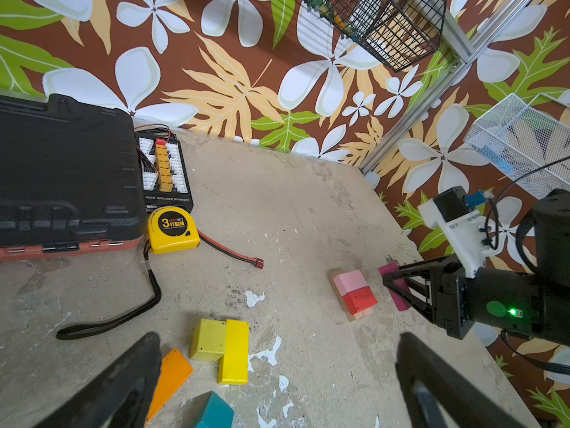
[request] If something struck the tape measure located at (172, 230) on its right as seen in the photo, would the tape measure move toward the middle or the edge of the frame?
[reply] the edge
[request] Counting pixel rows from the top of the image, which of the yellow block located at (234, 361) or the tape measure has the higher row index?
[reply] the yellow block
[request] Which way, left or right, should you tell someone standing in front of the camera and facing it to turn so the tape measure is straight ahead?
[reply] right
